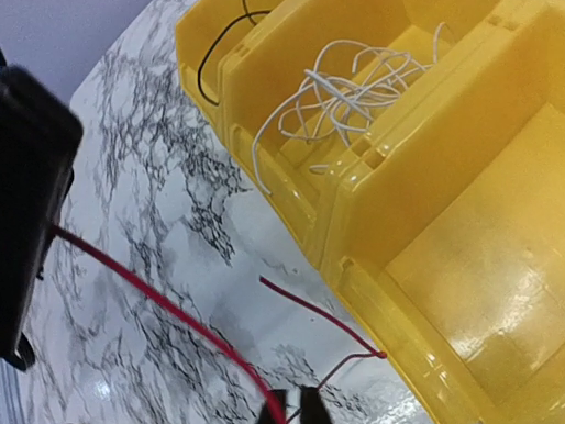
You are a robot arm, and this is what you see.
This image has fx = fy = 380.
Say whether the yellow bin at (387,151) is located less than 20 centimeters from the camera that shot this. Yes.
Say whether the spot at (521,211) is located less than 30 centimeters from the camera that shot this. Yes.
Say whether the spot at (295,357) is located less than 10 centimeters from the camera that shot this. No.
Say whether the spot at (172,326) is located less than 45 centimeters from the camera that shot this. Yes.
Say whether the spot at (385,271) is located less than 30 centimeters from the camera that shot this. Yes.
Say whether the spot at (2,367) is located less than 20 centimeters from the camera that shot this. No.
